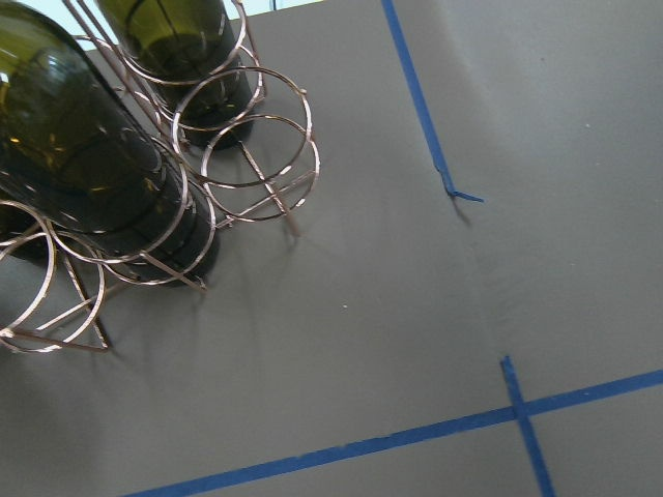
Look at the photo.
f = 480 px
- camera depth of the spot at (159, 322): 0.380 metres
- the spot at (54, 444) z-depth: 0.357 metres
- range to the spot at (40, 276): 0.394 metres
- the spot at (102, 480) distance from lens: 0.348 metres
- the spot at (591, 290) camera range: 0.373 metres
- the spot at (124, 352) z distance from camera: 0.374 metres
